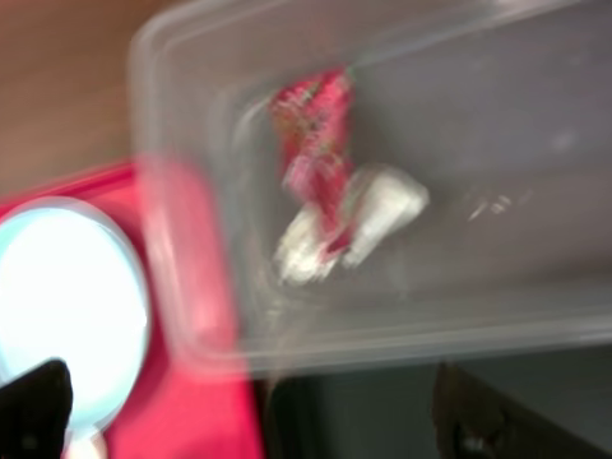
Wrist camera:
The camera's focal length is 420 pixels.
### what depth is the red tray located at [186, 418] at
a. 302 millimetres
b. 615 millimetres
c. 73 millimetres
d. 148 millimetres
a. 302 millimetres

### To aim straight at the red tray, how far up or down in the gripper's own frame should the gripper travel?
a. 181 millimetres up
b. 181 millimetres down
b. 181 millimetres down

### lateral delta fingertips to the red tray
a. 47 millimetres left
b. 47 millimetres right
a. 47 millimetres left

